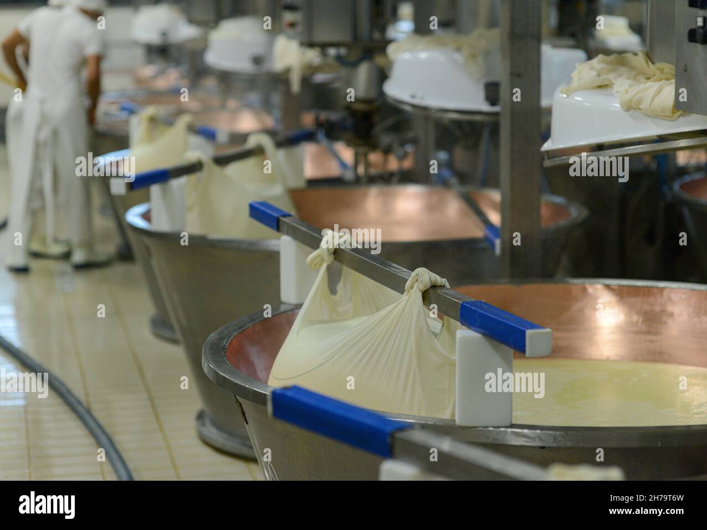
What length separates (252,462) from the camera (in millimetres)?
3284

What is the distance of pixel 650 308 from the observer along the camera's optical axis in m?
2.46

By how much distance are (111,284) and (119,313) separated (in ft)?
1.97

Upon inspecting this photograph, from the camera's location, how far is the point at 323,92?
6230 mm

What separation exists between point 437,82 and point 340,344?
4.36ft

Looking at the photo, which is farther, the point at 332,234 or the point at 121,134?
the point at 121,134

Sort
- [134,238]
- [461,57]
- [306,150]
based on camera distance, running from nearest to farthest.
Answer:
[461,57] → [134,238] → [306,150]

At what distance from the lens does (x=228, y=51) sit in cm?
566

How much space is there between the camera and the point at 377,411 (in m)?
1.78

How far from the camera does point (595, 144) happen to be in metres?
1.91

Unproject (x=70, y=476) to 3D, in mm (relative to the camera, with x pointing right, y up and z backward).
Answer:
(-852, -635, -3072)

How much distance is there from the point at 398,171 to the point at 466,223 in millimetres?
1028

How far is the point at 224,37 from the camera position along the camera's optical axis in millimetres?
5674

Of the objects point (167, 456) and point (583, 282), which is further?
point (167, 456)

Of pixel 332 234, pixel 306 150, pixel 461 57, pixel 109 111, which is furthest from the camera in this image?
pixel 109 111

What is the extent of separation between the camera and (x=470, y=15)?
6076 mm

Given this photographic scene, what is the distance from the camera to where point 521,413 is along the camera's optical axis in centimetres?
211

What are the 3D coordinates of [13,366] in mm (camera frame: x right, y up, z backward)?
(-1355, -404, -4067)

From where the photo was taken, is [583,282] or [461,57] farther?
[461,57]

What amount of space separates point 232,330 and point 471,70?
4.15 feet

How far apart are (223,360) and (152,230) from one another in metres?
1.47

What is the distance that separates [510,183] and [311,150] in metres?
3.01
